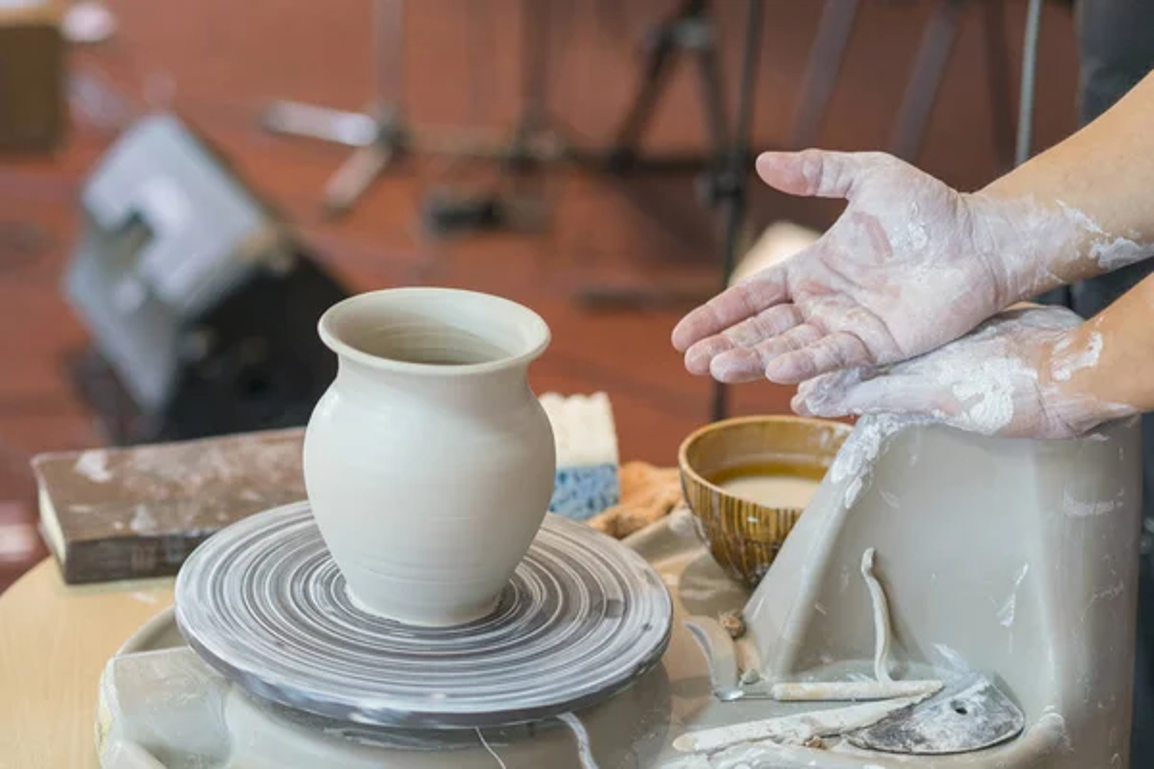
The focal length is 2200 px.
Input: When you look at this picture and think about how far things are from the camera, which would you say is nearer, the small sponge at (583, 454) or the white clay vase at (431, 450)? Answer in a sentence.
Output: From the camera's viewpoint, the closer of the small sponge at (583, 454) and the white clay vase at (431, 450) is the white clay vase.
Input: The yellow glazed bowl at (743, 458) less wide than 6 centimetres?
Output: no
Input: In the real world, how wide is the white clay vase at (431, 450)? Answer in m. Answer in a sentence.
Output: The white clay vase at (431, 450) is approximately 0.119 metres in width.
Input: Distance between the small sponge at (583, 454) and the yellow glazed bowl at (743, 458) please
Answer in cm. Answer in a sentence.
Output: In the real scene, the small sponge at (583, 454) and the yellow glazed bowl at (743, 458) are separated by 10.4 centimetres, point to point.
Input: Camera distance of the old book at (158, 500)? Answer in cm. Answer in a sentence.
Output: Seen from the camera, the old book at (158, 500) lies at a depth of 128.8 centimetres.
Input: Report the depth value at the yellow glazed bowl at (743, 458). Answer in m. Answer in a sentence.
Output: The distance from the camera to the yellow glazed bowl at (743, 458) is 1.261 metres.
